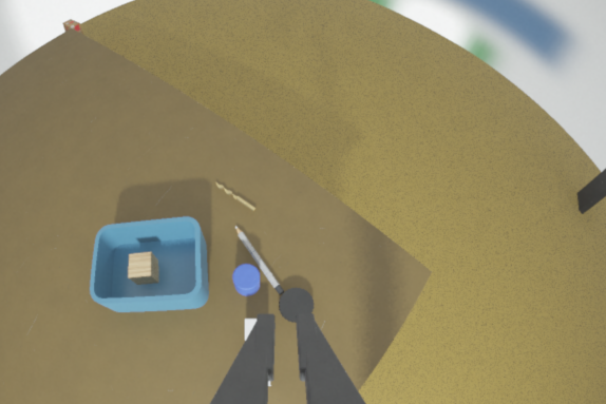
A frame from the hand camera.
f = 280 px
From where the picture was taken, the bin @ <171, 266> is about 42.7 centimeters away.
The straight-line distance between the gripper tips and the pencil @ <260, 262> is 32.8 centimeters.
